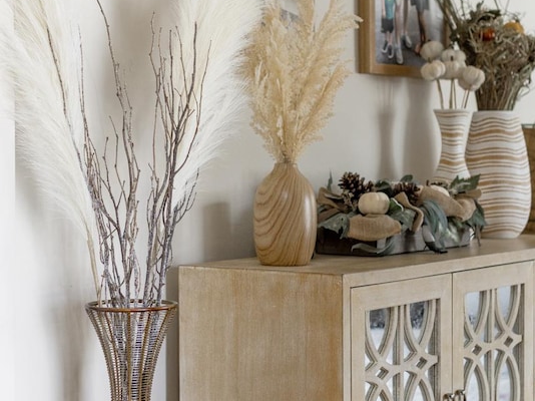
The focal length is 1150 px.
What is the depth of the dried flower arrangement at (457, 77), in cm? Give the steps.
Edges: (452, 46), (452, 110)
True size ≈ 18.0 cm
Size in pixels = 110 - 46 = 64 px
Depth = focal length × true size / size in pixels = 1150 × 18.0 / 64 = 323.4 cm
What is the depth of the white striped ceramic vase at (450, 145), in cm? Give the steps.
Edges: (450, 109), (450, 182)
True size ≈ 20.7 cm
Size in pixels = 182 - 109 = 73 px
Depth = focal length × true size / size in pixels = 1150 × 20.7 / 73 = 326.1 cm
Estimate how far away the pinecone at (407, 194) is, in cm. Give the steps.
Edges: (406, 176), (406, 207)
True size ≈ 7.5 cm
Size in pixels = 207 - 176 = 31 px
Depth = focal length × true size / size in pixels = 1150 × 7.5 / 31 = 278.2 cm
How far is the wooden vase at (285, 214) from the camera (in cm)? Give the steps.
Edges: (284, 162), (284, 267)
True size ≈ 22.6 cm
Size in pixels = 267 - 162 = 105 px
Depth = focal length × true size / size in pixels = 1150 × 22.6 / 105 = 247.5 cm
